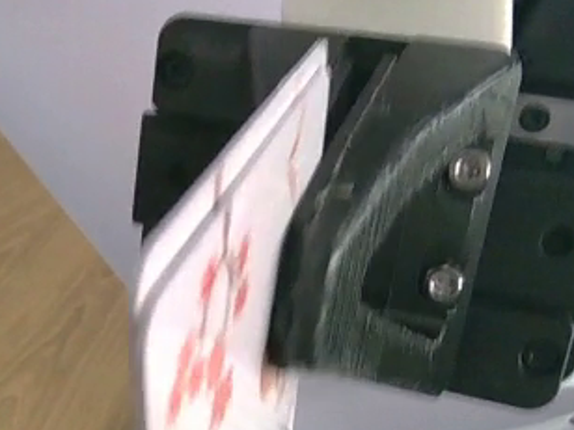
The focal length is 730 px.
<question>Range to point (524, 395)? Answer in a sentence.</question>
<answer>As far as I can tell, point (524, 395) is 14.9cm from the camera.</answer>
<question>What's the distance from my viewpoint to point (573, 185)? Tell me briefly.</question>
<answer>The z-distance from the camera to point (573, 185) is 15.7cm.</answer>
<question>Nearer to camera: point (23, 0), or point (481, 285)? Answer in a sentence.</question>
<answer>Comparing point (23, 0) and point (481, 285), the smaller distance from the camera belongs to point (481, 285).</answer>
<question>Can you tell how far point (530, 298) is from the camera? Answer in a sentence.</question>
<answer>As far as I can tell, point (530, 298) is 15.6cm from the camera.</answer>
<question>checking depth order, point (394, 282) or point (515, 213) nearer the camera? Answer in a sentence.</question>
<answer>The nearer to the camera, of point (394, 282) and point (515, 213), is point (394, 282).</answer>
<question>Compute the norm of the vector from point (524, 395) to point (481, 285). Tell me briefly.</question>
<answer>Taking depth into account, point (524, 395) and point (481, 285) are 2.4cm apart.</answer>
